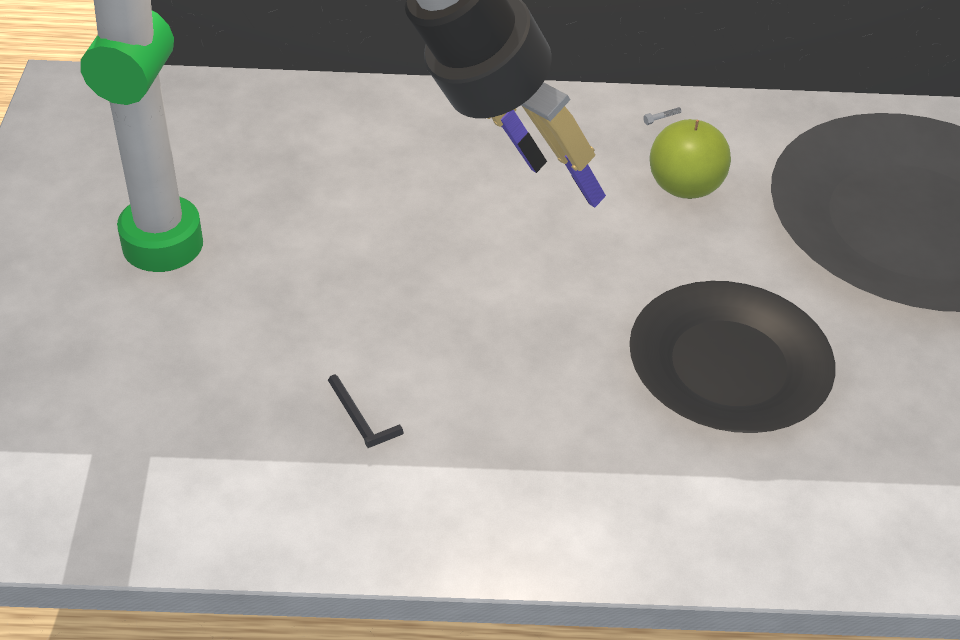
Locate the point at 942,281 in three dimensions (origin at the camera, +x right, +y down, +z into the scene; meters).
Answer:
(0.396, -0.033, 1.146)

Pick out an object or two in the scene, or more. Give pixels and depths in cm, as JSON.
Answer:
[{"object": "hex key", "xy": [359, 419], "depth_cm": 101.4}, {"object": "plate", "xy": [732, 356], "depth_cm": 107.8}]

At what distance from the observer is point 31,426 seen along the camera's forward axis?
3.308 feet

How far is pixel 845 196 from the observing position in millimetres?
1221

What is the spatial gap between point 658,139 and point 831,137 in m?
0.185

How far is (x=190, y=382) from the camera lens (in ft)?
3.425

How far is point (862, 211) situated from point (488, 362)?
388mm

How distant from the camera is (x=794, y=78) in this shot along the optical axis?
1703 mm

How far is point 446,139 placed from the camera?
1.263 m

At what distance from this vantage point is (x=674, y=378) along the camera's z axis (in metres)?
1.056

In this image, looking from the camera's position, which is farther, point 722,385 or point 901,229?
point 901,229

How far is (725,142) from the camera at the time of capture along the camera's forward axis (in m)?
1.186

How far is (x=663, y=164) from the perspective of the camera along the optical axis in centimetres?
118.1

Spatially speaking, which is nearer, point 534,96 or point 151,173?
point 534,96

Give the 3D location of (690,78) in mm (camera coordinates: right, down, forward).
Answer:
(268, -307, 1706)

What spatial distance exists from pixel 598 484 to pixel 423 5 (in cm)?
37.3

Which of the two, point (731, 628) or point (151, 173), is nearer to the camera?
point (731, 628)

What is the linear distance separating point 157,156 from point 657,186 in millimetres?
451
